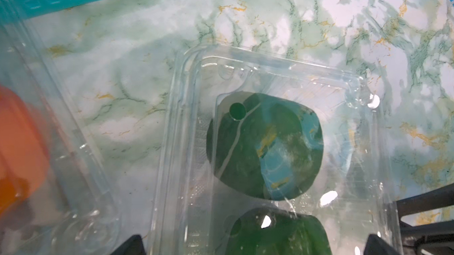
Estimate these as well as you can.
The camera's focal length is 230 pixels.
Considering only the image's vertical axis, the way the green fruit at 280,133 lies from the container at 19,221 is up.
The side of the image the container at 19,221 must move toward to reach the green fruit at 280,133 is the right.
